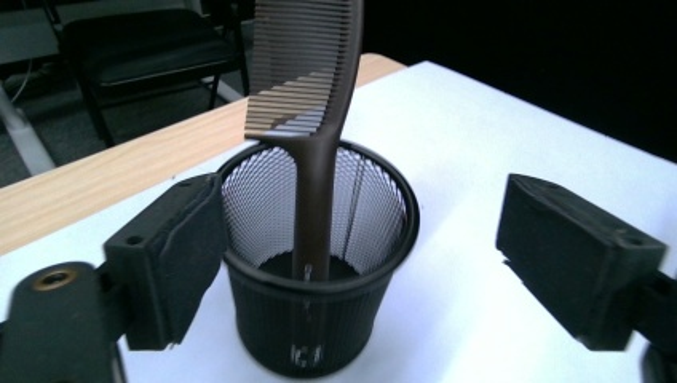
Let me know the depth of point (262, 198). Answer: 7.6 in
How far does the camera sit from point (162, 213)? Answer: 3.0 in
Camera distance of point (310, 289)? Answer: 4.6 in
